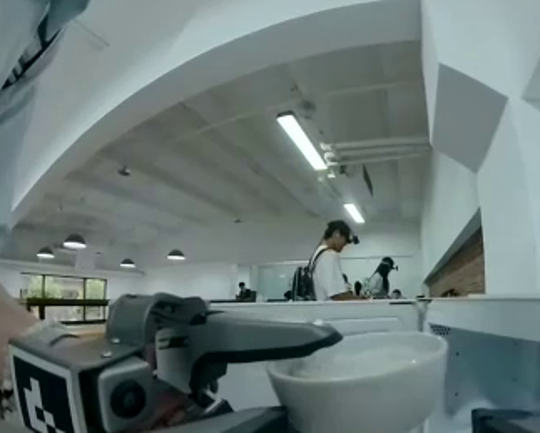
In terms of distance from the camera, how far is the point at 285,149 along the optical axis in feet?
11.95

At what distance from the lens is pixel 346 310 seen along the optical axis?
0.27 meters

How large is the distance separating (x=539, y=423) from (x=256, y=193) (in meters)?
4.84

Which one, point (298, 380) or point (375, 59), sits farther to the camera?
point (375, 59)

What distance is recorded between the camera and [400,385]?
72 mm

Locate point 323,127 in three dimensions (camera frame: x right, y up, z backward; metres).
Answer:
(0.558, 1.029, -2.948)

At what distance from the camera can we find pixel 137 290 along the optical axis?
5712 mm

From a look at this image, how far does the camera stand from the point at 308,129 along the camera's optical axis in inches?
117.63

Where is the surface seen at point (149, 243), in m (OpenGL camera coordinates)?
(-2.765, -0.502, -6.077)

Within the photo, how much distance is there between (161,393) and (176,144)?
395.2 cm

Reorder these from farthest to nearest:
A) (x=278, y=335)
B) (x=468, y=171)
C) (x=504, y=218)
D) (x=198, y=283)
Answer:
(x=198, y=283)
(x=468, y=171)
(x=504, y=218)
(x=278, y=335)

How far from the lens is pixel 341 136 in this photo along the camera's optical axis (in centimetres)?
303.5

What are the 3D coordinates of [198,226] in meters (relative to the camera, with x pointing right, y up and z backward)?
(-1.521, -0.182, -5.744)

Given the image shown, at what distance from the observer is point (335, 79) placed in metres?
2.34

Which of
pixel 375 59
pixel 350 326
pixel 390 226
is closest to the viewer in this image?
pixel 350 326

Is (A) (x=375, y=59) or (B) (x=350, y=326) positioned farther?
(A) (x=375, y=59)

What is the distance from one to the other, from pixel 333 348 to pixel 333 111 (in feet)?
9.43

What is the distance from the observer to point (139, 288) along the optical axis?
5708mm

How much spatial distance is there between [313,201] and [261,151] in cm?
156.7

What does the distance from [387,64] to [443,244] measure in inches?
64.45

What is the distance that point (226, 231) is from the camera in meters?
5.46

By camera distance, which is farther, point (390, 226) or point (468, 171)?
point (390, 226)

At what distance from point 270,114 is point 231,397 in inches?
121.35
